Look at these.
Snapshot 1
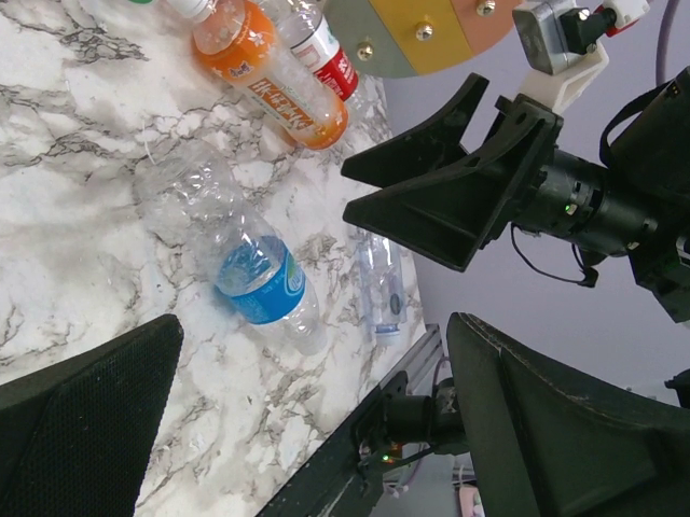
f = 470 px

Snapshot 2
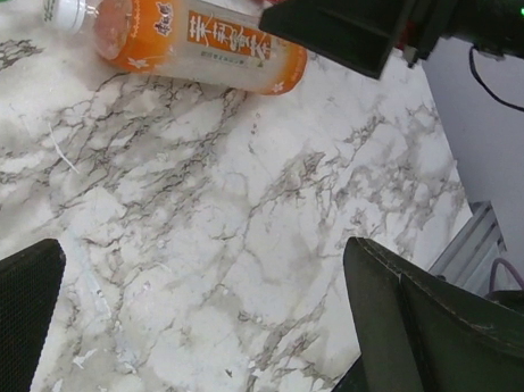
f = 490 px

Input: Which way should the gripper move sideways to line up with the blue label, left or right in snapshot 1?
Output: left
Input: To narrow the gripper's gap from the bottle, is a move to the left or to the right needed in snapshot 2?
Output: left
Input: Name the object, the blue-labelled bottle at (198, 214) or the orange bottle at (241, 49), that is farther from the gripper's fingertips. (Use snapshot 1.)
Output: orange bottle
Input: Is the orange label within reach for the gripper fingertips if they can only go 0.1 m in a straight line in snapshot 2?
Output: no
